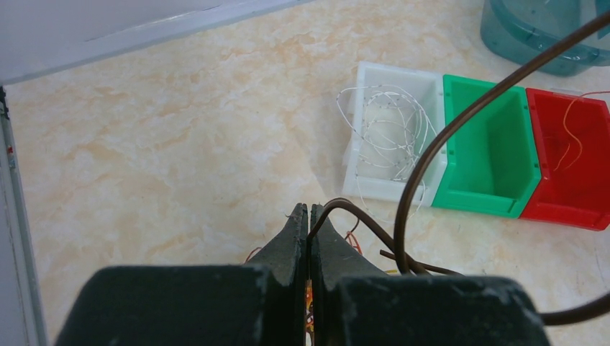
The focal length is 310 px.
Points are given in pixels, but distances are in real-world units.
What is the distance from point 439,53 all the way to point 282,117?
31.4 cm

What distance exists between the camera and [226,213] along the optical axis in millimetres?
415

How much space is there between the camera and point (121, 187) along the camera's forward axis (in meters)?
0.416

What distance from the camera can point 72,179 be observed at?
41.5cm

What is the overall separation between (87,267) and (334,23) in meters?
0.532

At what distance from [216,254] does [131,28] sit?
0.399 metres

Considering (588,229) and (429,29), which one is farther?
(429,29)

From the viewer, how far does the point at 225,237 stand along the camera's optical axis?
0.403 meters

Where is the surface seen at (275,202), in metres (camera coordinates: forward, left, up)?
(0.426, 0.048, -0.040)

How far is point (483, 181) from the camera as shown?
46.1 cm

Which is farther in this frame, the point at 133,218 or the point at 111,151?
the point at 111,151

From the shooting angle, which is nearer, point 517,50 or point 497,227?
point 497,227

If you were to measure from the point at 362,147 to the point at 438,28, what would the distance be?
30.6cm

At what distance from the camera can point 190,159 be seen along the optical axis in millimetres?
439

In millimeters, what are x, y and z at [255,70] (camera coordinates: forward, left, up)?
(507, 89, 168)

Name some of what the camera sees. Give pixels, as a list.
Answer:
- brown strand [405,215]

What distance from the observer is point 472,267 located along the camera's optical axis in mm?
414

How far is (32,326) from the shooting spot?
1.153ft
